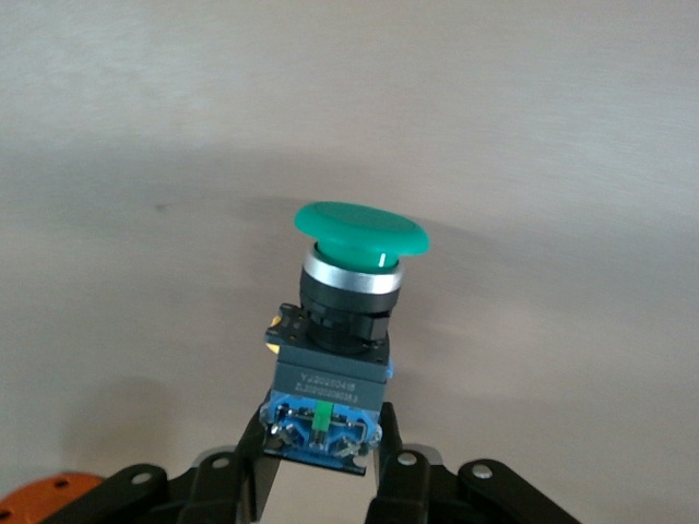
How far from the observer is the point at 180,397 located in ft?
0.589

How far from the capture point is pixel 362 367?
120mm

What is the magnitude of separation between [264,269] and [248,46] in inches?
3.11

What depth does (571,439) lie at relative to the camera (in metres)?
0.171

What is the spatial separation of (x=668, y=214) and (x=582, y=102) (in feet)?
0.166

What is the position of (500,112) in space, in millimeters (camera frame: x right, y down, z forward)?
(51, -53, 144)

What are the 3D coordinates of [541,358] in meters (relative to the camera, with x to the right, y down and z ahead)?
(0.073, 0.036, 0.164)

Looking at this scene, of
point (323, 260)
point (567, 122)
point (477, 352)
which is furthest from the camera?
point (477, 352)

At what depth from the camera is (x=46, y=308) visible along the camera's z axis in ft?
0.570

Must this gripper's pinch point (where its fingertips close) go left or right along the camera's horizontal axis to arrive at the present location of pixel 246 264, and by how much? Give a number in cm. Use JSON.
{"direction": "left", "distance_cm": 3.1}

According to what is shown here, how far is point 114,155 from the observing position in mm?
157

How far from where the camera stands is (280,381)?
123 millimetres

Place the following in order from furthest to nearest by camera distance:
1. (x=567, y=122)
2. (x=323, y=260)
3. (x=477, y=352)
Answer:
(x=477, y=352), (x=567, y=122), (x=323, y=260)

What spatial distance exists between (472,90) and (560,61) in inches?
1.17

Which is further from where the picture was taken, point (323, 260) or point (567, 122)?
point (567, 122)

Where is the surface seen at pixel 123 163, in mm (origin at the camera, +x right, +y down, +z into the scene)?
(-86, -39, 157)

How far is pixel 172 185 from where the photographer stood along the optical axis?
0.158 m

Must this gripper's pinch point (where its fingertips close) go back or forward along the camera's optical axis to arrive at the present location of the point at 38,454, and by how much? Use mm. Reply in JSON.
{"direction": "forward", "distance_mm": 28}

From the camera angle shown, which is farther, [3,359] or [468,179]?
[3,359]

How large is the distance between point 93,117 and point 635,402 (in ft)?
0.766

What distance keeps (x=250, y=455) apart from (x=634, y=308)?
14.5 cm

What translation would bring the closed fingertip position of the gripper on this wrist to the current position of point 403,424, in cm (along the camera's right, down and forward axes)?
(3.1, 0.3, 1.1)

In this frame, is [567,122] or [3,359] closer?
[567,122]

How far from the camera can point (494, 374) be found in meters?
0.167

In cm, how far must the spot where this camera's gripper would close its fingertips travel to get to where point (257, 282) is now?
6.2

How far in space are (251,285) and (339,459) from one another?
7.2 cm

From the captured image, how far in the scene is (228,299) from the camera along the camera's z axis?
16.7 centimetres
